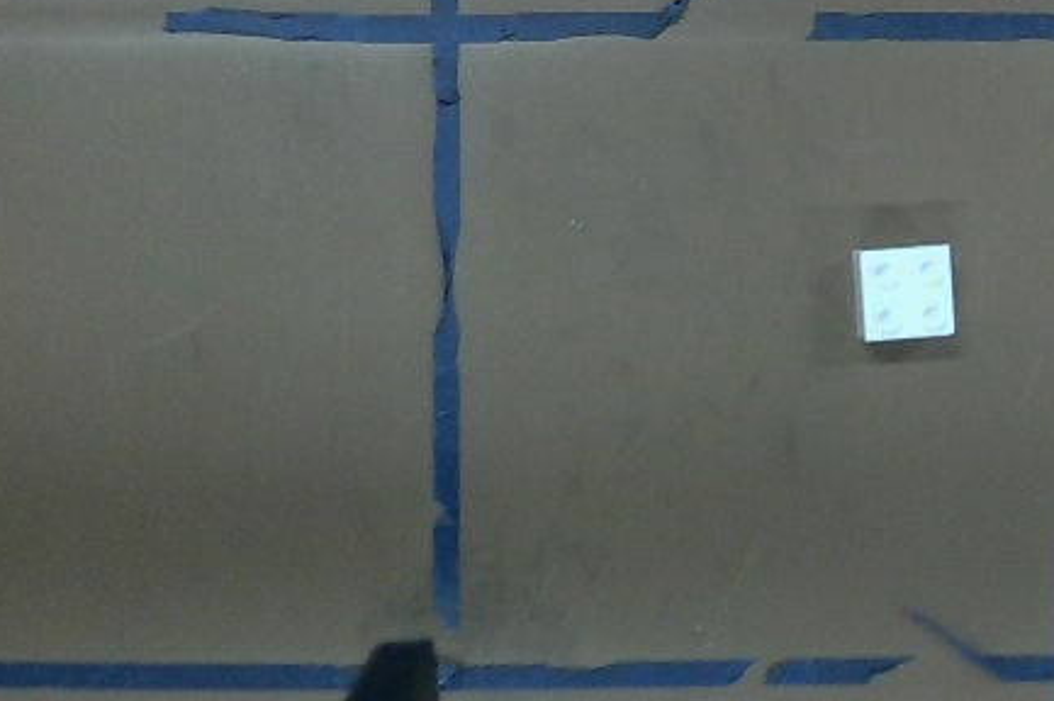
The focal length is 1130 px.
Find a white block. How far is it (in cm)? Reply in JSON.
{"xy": [901, 281], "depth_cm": 39.7}
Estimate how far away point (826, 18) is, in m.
0.415
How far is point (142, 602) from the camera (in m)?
0.416
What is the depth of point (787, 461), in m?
0.418
